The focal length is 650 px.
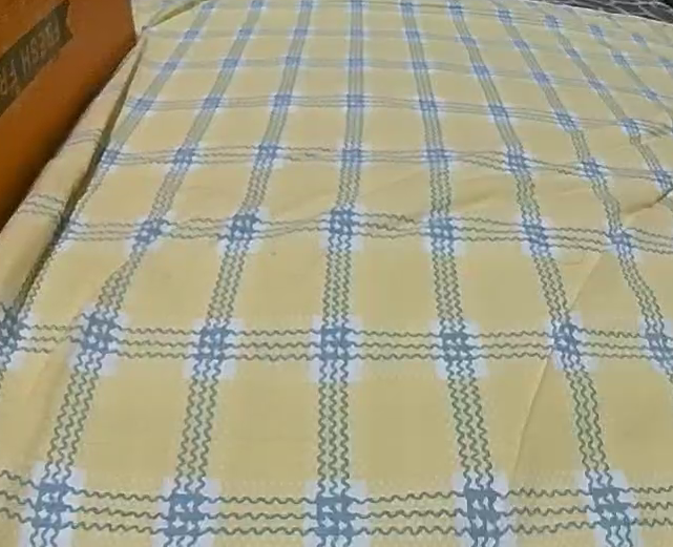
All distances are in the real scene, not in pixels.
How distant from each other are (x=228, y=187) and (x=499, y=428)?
11.8 centimetres

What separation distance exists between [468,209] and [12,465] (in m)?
0.147

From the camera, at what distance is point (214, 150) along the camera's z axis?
8.99 inches

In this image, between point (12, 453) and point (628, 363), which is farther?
point (628, 363)

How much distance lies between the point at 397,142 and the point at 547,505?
0.488 feet

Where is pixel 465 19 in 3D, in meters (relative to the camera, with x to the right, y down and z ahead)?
(0.075, -0.154, 0.359)

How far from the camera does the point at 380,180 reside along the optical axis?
0.693ft

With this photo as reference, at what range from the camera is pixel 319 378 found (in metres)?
0.145

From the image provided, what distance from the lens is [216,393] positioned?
0.464 feet

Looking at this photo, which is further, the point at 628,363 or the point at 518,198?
the point at 518,198

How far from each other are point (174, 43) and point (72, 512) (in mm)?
271

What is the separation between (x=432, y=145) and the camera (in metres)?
0.231

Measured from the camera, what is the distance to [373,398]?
0.462ft

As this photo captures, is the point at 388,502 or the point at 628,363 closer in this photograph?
the point at 388,502

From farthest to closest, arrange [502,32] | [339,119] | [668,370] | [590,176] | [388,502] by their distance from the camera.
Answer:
[502,32]
[339,119]
[590,176]
[668,370]
[388,502]

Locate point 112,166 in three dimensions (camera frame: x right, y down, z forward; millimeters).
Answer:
(-79, -41, 222)

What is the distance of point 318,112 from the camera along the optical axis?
0.826ft

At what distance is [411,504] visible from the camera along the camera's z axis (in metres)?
0.120

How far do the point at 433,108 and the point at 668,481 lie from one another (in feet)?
0.579

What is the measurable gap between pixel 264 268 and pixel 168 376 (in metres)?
0.043

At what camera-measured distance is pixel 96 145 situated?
0.225m

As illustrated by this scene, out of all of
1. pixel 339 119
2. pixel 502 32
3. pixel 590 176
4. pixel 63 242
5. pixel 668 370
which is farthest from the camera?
pixel 502 32

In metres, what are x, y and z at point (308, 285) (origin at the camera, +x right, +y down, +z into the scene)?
(-0.007, 0.003, 0.170)
